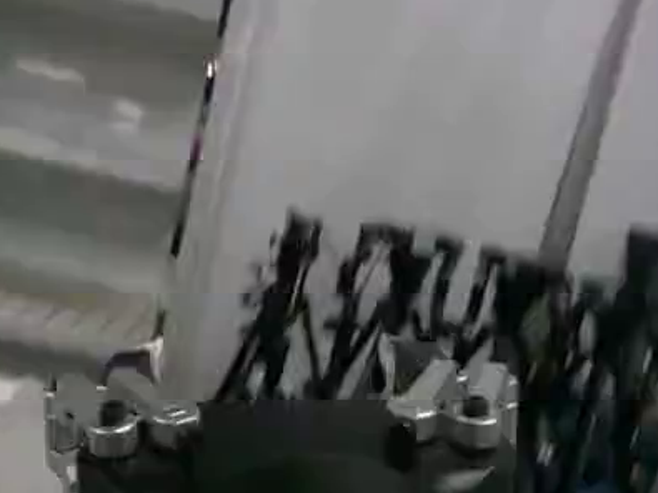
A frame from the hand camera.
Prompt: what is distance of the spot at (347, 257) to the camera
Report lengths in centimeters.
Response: Looks like 138.3 cm.

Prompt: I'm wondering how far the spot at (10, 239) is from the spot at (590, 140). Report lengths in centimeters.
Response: It comes to 165.7 cm.

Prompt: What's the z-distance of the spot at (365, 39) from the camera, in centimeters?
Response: 159.6 cm from the camera.

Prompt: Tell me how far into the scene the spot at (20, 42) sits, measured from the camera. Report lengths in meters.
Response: Around 1.184 m.

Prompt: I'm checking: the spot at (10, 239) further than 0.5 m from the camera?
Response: yes

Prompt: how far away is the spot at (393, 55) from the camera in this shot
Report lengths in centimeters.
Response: It's roughly 162.3 cm from the lens.

